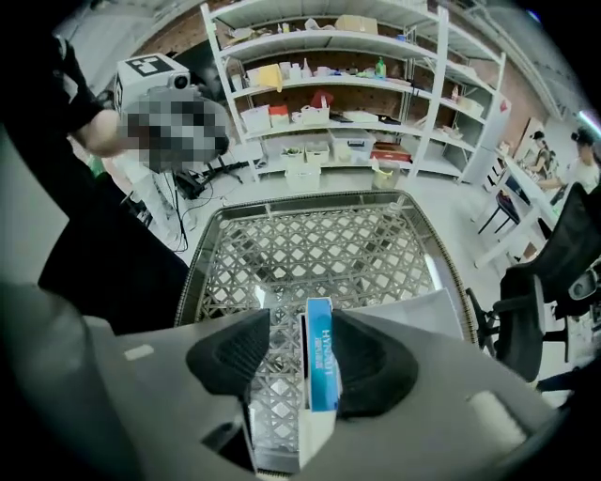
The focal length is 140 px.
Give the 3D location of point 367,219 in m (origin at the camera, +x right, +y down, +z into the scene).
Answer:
(0.172, -0.057, 0.347)

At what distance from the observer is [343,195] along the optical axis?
382 millimetres

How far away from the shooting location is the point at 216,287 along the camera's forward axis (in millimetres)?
290

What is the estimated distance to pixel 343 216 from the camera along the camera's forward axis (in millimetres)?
358

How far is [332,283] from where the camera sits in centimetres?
27.1

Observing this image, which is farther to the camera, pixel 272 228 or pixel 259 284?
pixel 272 228

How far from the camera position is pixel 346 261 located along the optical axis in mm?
292

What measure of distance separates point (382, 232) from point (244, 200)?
4.996ft

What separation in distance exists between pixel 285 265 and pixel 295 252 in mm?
37

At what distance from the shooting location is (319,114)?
100.2cm

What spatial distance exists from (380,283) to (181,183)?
2436 millimetres

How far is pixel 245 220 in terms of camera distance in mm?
391

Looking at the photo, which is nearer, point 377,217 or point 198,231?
point 377,217

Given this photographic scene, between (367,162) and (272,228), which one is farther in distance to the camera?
(367,162)

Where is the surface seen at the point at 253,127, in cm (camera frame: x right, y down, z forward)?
(-46.4, -109.1, 110.4)

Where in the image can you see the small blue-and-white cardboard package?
(321, 367)

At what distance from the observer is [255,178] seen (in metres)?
1.612

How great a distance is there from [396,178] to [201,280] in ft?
5.436
